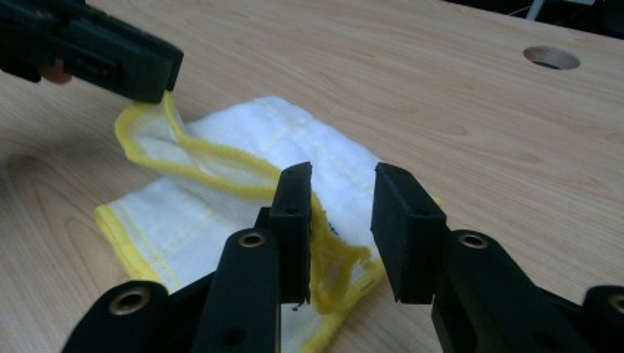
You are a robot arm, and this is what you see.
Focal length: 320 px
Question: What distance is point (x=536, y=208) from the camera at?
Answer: 19.1 centimetres

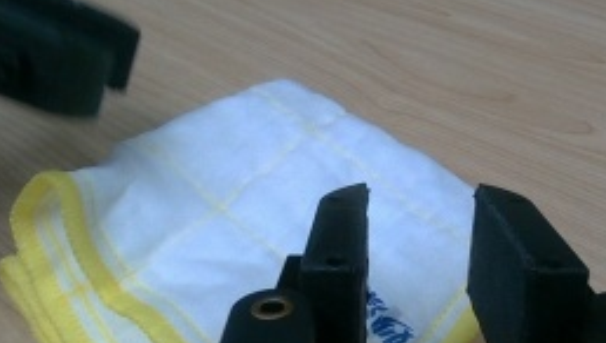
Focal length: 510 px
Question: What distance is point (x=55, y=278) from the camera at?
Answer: 17.0 centimetres

